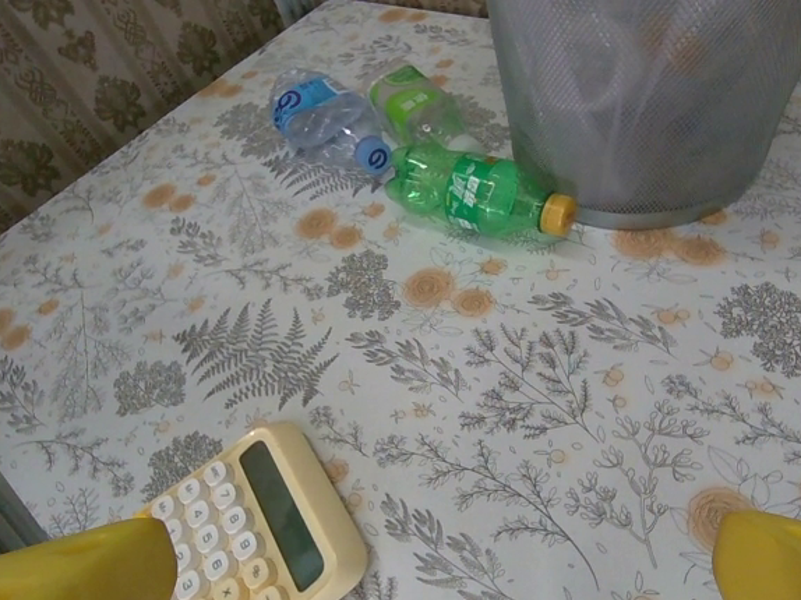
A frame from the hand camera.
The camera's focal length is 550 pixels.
fingertip plane to the green bottle at pixel (x=476, y=191) (mm)	353
left or right the green bottle at pixel (x=476, y=191)	right
axial distance tip to the calculator (mm)	173
